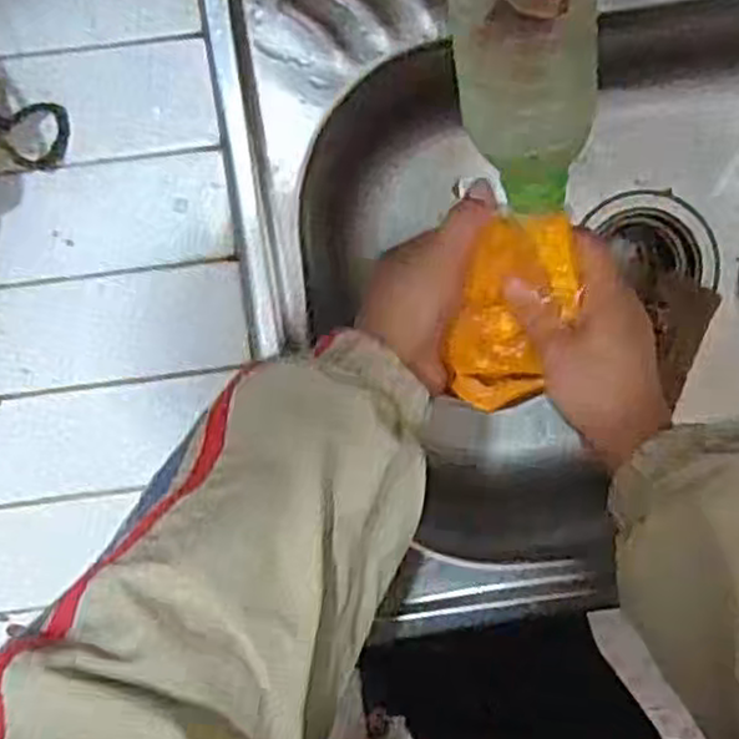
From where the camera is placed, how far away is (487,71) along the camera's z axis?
1.168 feet

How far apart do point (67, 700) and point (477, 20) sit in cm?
28.8

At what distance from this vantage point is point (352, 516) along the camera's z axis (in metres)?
0.383

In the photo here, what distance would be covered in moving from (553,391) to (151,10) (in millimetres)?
315

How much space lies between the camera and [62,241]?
513 mm

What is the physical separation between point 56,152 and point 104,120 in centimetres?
3.1

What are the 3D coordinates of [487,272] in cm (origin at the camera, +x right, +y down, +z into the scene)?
(6.7, -5.5, 49.5)

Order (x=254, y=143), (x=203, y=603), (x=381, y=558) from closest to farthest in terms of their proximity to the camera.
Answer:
(x=203, y=603) < (x=381, y=558) < (x=254, y=143)

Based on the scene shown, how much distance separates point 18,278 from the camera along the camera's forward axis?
1.704 ft

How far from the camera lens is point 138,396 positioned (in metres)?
0.524

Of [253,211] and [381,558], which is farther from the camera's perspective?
[253,211]

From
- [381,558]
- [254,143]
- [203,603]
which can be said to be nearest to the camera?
[203,603]

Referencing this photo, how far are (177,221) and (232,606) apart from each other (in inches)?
9.34

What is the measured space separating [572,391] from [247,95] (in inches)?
9.30

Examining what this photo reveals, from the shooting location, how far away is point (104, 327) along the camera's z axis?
52.1 centimetres

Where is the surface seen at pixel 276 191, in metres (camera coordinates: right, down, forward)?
(-0.049, -0.098, 0.495)

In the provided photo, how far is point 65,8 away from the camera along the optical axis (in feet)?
1.722

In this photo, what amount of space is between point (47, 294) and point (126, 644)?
0.243m

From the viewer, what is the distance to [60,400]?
528mm

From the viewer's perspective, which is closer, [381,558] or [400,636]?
[381,558]

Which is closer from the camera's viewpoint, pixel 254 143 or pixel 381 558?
pixel 381 558

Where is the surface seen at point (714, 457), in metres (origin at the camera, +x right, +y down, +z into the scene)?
(0.151, 0.038, 0.377)

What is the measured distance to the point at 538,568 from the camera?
0.517 m
